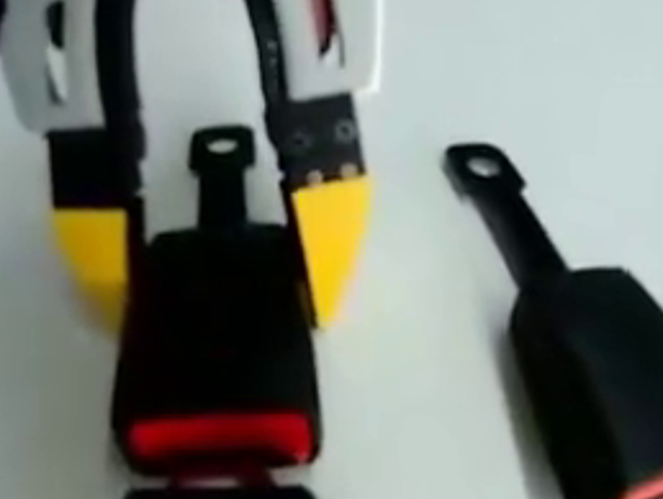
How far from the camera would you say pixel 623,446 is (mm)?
115 mm
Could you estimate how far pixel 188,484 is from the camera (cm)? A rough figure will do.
12 cm
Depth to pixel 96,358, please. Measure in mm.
157 mm
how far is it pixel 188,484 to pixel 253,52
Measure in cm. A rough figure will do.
24 cm
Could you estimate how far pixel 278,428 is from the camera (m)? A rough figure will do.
0.12 m
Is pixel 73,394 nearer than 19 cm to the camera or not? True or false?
true
